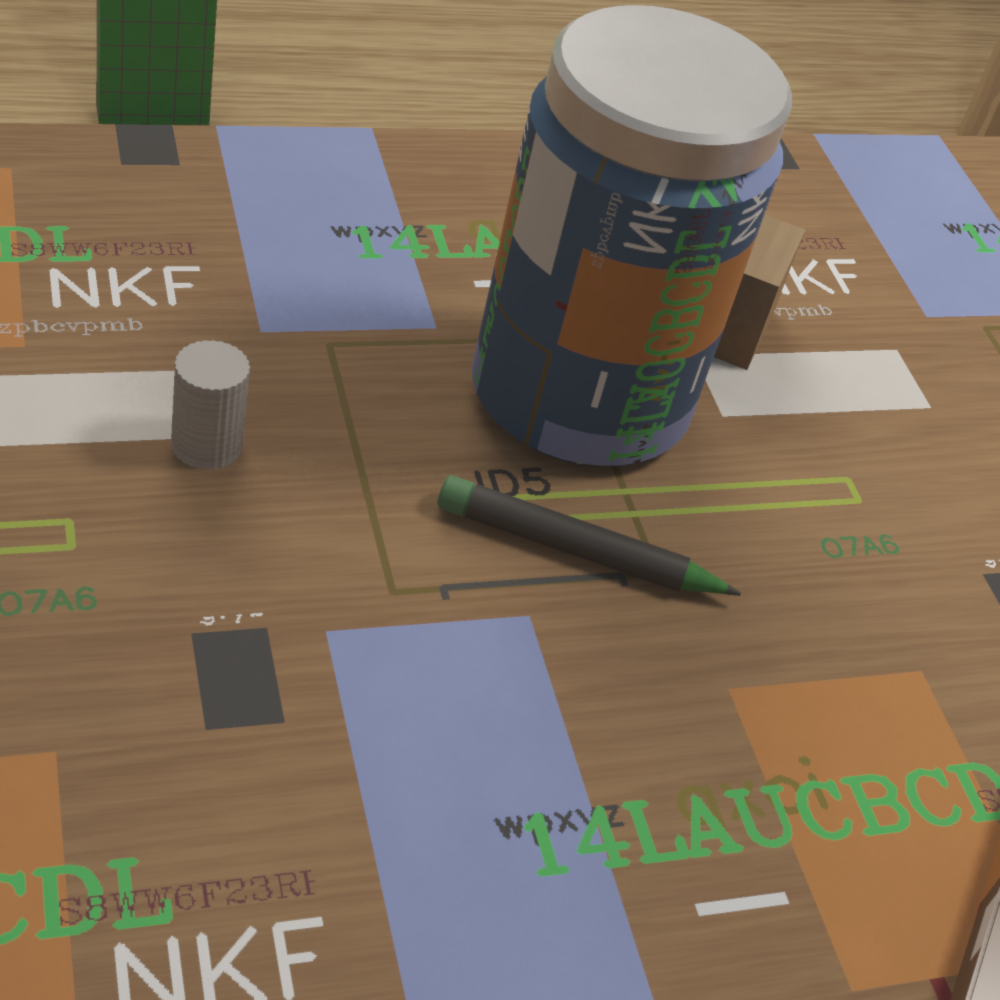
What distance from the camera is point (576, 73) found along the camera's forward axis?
44.0cm

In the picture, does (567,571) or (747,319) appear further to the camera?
(747,319)

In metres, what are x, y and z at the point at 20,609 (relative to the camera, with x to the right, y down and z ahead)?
(-0.127, 0.029, 0.439)

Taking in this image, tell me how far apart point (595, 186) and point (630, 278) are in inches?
1.16

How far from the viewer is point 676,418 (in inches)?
20.03

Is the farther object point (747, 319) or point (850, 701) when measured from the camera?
point (747, 319)

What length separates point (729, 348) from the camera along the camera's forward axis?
56.1 centimetres

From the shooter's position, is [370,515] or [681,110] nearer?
[681,110]

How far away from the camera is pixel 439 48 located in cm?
195.0

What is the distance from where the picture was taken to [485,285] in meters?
0.571

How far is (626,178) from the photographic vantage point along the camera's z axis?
44.0 centimetres

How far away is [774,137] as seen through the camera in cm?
44.4

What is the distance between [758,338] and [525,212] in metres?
0.121

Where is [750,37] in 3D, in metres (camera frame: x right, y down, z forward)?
(0.319, -0.588, 2.102)

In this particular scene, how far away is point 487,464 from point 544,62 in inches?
60.97

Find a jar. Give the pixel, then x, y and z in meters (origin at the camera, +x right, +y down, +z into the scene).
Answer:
[627, 231], at (0.034, -0.073, 0.447)

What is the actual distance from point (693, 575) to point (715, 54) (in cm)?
14.7

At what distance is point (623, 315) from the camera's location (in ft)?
1.531
